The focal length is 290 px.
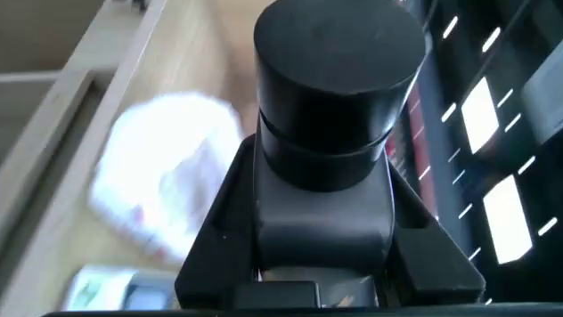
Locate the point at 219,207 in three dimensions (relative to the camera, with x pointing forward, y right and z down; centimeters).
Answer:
(8.8, -1.9, 1.5)

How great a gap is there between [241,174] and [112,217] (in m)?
0.36

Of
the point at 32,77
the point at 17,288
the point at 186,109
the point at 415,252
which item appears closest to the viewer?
the point at 415,252

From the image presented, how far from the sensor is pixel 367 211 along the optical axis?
7.9 centimetres

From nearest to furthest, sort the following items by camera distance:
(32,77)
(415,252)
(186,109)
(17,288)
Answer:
(415,252)
(17,288)
(186,109)
(32,77)

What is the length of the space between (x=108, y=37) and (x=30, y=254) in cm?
33.8

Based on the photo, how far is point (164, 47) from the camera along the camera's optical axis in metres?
0.49

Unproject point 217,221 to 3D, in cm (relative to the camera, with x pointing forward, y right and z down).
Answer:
(8.5, -1.9, 1.8)

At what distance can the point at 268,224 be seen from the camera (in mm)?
78

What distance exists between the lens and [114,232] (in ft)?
1.30

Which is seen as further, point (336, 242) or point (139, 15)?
point (139, 15)

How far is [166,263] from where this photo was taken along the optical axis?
525 millimetres

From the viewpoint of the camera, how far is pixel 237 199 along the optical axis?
9.1 centimetres

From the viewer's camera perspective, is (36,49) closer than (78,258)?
No

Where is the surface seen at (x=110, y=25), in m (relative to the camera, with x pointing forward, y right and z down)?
(0.477, -0.282, -0.221)

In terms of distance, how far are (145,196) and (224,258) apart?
1.058 feet

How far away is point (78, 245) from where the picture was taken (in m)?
0.34

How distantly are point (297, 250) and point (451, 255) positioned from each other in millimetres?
40

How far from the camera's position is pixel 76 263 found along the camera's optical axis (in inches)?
13.24

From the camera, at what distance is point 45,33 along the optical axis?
76.3 centimetres

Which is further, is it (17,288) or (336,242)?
(17,288)

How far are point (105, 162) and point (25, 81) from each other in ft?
1.22

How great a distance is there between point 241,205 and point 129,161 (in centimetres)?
29.6
